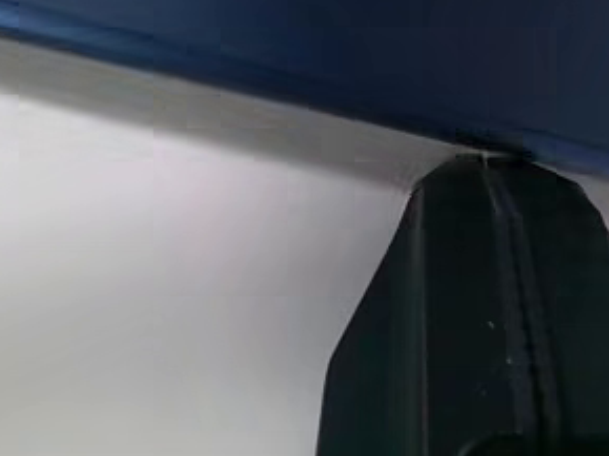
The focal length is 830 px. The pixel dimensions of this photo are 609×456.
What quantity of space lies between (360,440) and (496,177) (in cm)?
3.2

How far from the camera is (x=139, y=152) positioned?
95 mm

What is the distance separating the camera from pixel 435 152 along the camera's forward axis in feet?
0.298

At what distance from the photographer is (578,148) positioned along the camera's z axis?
84mm

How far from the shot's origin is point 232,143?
95 mm

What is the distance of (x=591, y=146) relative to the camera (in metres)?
0.084

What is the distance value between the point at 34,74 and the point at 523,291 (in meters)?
0.058

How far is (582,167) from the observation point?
0.279 feet

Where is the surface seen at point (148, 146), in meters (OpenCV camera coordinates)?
(-0.017, -0.009, 0.095)

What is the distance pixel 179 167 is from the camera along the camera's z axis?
9.6 cm

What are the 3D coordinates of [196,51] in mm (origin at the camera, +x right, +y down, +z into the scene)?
(-11, -18, 85)

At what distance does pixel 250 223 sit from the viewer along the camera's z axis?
0.099m

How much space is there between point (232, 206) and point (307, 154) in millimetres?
11

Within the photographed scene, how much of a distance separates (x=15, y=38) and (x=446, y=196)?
0.046 m

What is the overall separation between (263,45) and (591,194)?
3.7 cm

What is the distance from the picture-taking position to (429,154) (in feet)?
0.299

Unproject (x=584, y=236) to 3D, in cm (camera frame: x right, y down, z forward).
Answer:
(2.5, 0.1, 7.2)
